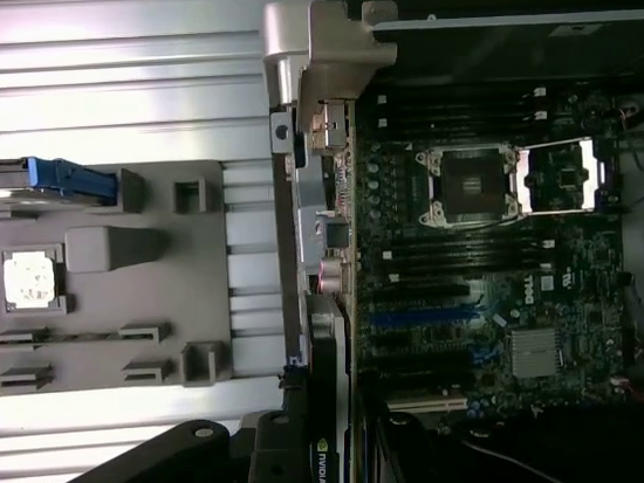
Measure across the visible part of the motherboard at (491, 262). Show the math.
True size ≈ 29.6 cm
Edge pixels: (487, 98), (495, 414)
Size in pixels = √((495 − 487)² + (414 − 98)²) = 316 px
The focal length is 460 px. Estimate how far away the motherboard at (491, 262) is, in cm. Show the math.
Depth = focal length × true size ÷ size in pixels = 460 × 29.6 ÷ 316 = 43.1 cm
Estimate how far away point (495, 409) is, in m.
0.433
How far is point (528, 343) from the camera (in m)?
0.426
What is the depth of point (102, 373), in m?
0.432
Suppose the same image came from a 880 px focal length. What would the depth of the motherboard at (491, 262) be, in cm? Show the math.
Depth = focal length × true size ÷ size in pixels = 880 × 29.6 ÷ 316 = 82.4 cm
